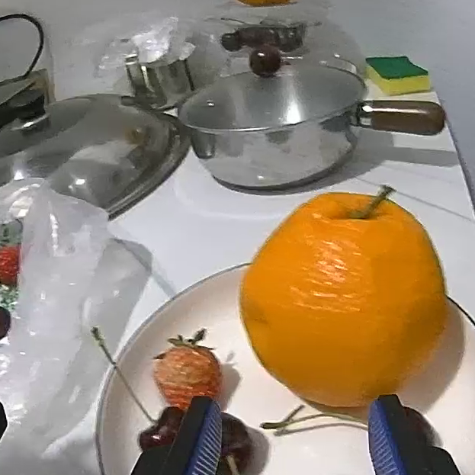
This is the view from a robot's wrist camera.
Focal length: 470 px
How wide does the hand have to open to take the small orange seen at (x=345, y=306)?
approx. 3.4 inches
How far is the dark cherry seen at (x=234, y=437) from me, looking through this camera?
approx. 7.5 inches
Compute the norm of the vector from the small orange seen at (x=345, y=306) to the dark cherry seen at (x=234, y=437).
approx. 2.9 inches
